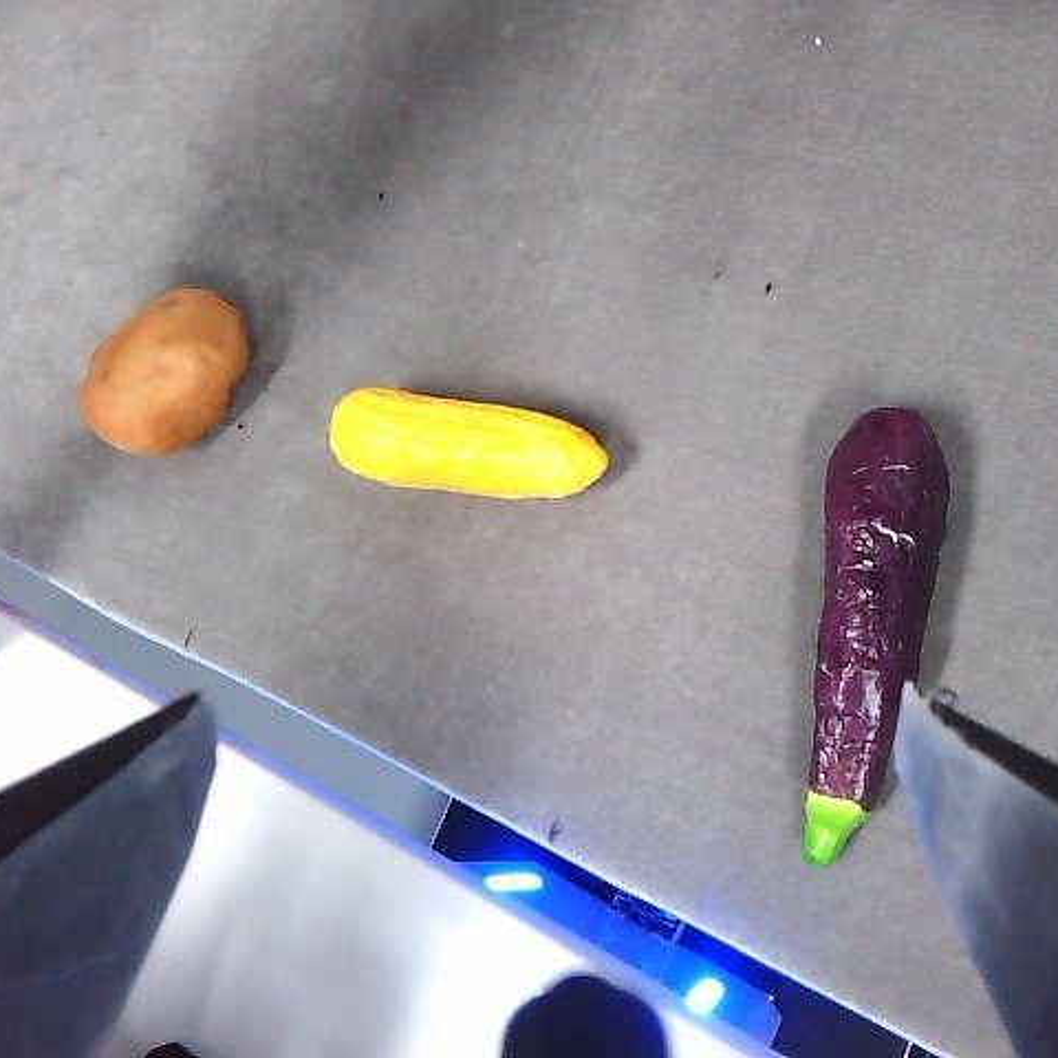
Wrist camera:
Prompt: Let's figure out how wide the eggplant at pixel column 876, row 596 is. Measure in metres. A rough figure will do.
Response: Roughly 0.04 metres

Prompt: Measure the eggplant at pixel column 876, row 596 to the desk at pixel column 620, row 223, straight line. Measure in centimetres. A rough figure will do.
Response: Roughly 22 centimetres

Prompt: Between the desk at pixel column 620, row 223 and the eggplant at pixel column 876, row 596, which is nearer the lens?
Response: The eggplant

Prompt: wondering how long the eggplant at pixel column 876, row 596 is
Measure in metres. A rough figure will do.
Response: Roughly 0.15 metres

